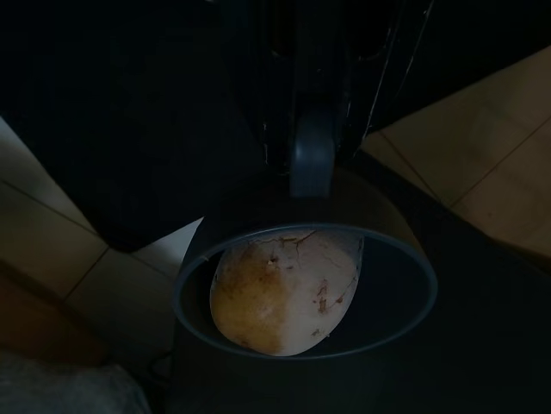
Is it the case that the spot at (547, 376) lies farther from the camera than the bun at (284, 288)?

Yep.

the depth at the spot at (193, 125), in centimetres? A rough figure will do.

65 centimetres.

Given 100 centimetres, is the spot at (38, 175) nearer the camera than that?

Yep.

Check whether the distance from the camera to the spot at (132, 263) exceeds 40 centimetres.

Yep.

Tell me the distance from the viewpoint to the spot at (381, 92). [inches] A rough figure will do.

3 inches.

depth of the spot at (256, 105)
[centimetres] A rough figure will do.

7 centimetres.

